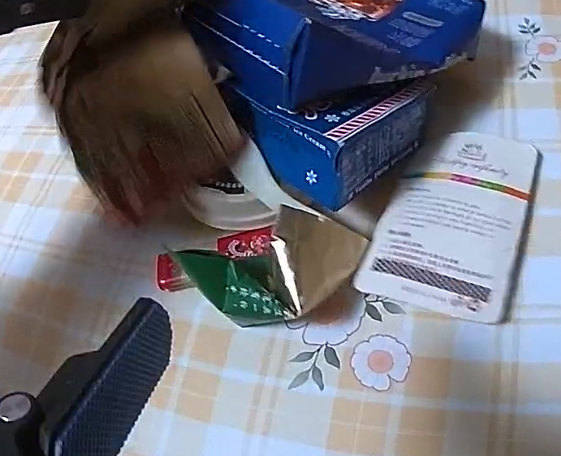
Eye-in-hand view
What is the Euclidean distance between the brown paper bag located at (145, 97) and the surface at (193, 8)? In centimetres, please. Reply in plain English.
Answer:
Just about 5.9 cm.
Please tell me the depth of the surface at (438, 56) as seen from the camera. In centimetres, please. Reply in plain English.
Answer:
Roughly 24.2 cm from the viewpoint.
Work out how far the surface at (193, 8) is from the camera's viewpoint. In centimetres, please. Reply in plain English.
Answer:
Looks like 25.3 cm.
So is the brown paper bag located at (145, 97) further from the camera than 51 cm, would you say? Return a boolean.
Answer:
False
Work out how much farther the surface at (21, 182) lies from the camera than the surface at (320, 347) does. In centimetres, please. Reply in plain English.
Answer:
Approximately 13.1 cm.
